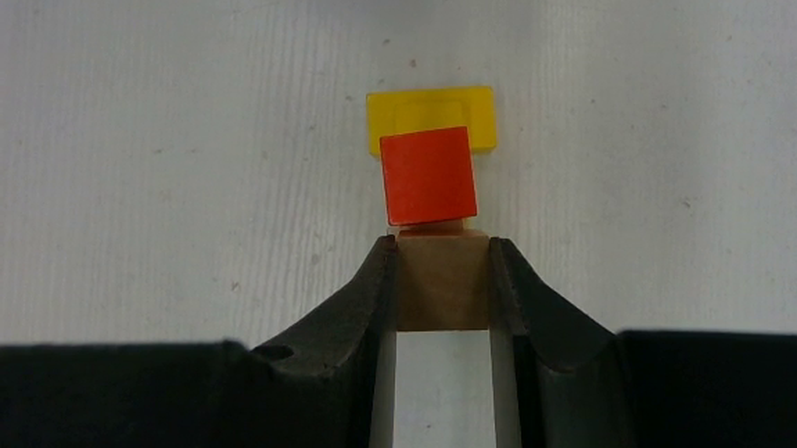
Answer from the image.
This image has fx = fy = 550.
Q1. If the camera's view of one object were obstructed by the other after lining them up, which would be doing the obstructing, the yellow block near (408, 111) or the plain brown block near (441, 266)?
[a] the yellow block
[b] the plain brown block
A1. [b] the plain brown block

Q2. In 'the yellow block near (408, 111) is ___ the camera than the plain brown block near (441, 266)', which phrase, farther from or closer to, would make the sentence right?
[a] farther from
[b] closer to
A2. [a] farther from

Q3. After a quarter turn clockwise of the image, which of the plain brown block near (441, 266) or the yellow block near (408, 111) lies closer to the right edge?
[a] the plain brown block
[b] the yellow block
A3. [b] the yellow block

